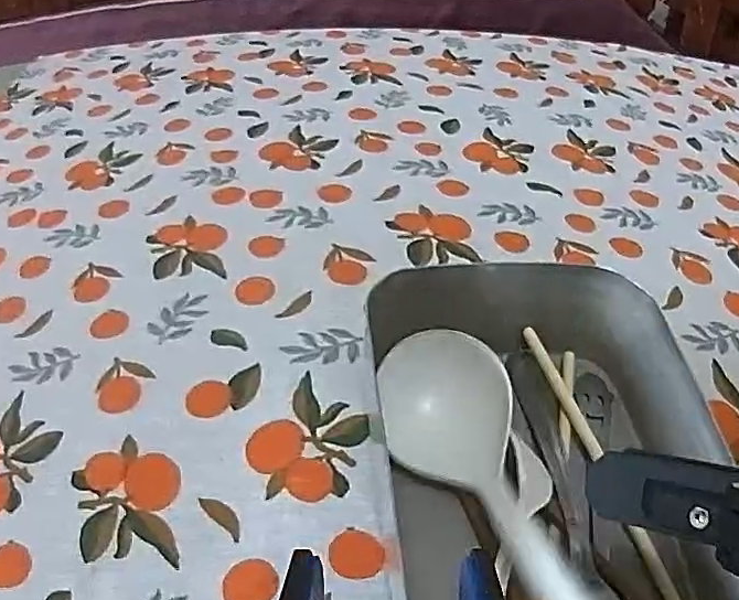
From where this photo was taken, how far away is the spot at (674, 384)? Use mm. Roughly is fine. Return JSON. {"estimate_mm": 249}
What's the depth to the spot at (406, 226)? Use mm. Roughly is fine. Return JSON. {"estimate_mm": 396}
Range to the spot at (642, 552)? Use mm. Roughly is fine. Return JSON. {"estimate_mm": 234}
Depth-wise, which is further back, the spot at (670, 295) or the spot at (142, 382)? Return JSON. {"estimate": "spot at (670, 295)"}
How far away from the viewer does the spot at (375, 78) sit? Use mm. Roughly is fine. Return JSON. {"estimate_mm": 564}
